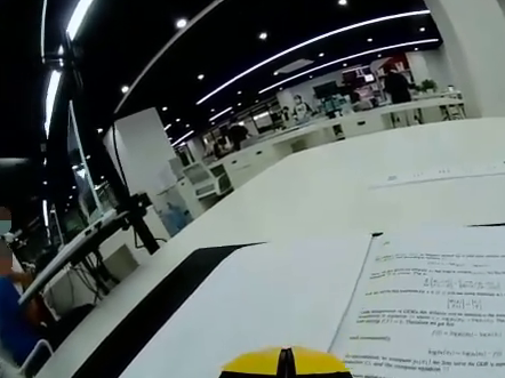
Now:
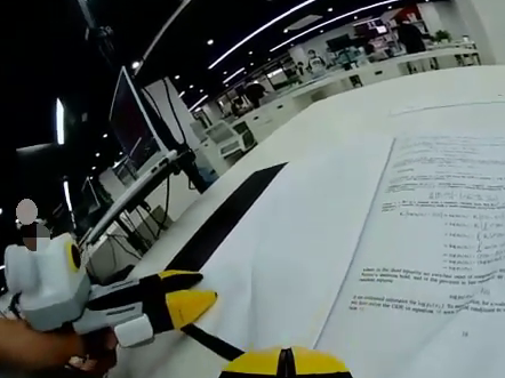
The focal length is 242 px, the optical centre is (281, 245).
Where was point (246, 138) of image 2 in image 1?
[222, 182]
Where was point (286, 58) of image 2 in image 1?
[273, 102]
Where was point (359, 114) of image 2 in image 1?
[331, 182]
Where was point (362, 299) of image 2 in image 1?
out of view
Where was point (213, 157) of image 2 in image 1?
[188, 197]
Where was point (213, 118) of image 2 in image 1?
[196, 154]
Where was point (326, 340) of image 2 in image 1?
out of view
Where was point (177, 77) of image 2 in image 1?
[165, 108]
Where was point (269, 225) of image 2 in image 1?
[182, 359]
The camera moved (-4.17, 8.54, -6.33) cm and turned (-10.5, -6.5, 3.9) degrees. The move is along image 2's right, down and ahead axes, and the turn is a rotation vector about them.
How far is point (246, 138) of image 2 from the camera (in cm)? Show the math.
Same point in image 1: (222, 182)
Lens distortion: too large to triangulate
Depth ≈ 301.6 cm
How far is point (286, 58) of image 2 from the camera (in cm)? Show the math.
Same point in image 1: (273, 102)
Lens distortion: too large to triangulate
Depth ≈ 463.4 cm
